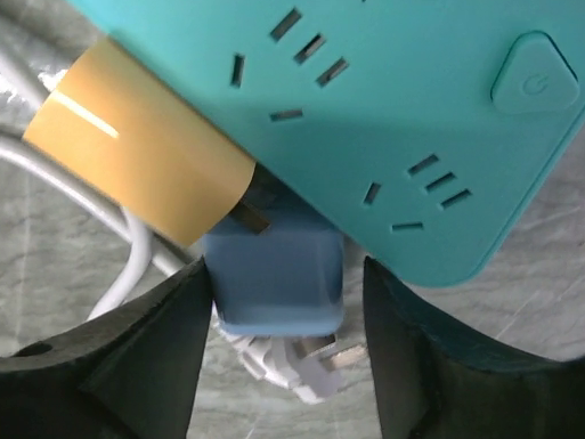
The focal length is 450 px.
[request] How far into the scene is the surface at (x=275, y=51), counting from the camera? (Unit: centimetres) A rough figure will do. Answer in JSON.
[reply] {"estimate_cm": 9}
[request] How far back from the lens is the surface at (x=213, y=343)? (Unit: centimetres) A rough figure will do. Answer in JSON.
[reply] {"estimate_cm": 19}
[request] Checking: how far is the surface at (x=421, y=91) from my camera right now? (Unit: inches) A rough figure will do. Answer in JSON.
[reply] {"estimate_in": 3}
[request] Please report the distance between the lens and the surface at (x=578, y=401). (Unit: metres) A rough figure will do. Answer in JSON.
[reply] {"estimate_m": 0.04}
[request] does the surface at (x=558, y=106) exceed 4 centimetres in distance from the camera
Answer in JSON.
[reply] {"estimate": true}
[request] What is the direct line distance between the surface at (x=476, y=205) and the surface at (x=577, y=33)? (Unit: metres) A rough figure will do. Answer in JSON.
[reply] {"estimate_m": 0.04}
